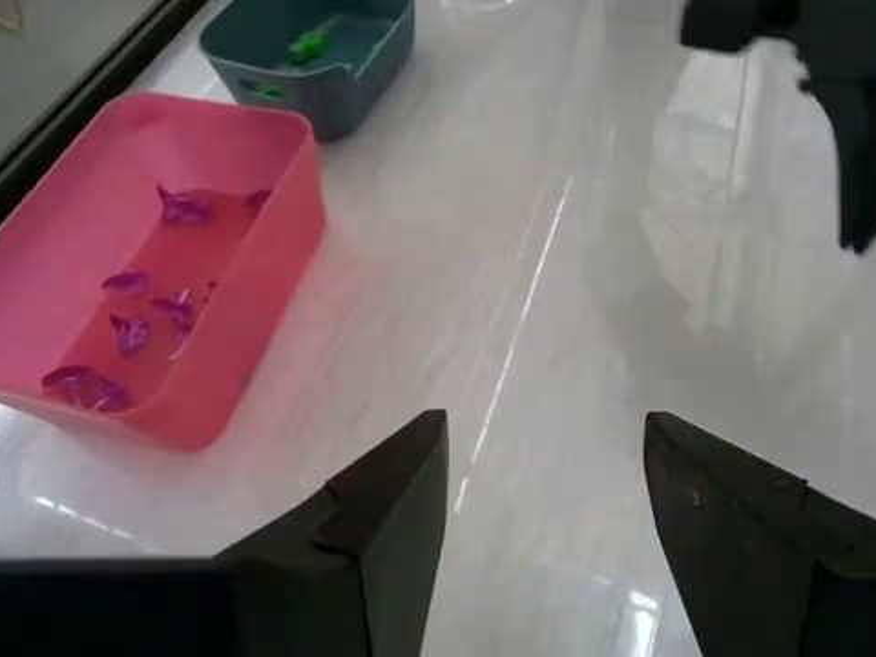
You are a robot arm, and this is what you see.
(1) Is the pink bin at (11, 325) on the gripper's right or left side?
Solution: Left.
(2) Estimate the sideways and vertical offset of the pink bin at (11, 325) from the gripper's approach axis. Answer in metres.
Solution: Left 0.252 meters, then down 0.040 meters.
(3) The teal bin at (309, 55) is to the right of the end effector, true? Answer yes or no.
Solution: No.
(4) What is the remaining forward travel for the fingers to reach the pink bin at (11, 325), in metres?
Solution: Approximately 0.179 meters.
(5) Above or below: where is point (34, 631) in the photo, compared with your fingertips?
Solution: Below.
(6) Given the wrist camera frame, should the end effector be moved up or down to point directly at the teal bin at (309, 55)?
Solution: Up.
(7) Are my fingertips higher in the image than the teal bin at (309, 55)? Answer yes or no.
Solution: No.
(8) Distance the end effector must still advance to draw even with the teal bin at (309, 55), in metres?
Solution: Approximately 0.393 meters.
